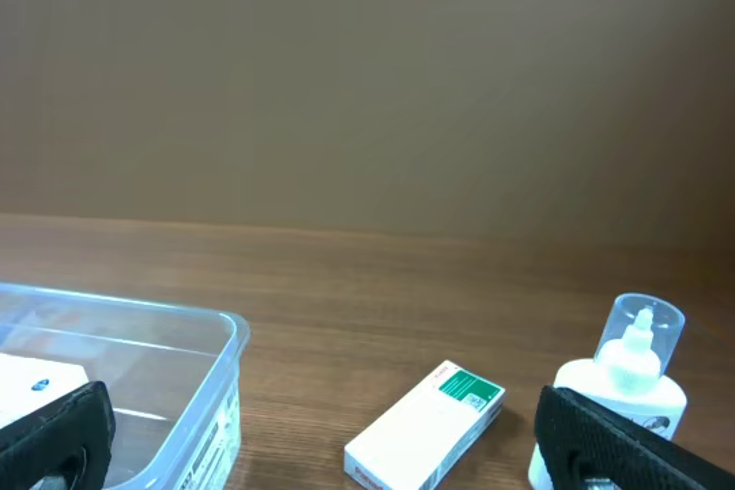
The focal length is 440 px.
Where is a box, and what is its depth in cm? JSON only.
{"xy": [402, 455], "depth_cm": 27.2}
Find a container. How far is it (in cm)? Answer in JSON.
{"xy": [159, 349], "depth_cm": 30.5}
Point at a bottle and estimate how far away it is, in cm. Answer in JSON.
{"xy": [619, 379], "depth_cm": 22.2}
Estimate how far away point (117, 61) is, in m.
0.574
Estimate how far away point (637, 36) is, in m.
0.495
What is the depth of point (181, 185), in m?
0.643
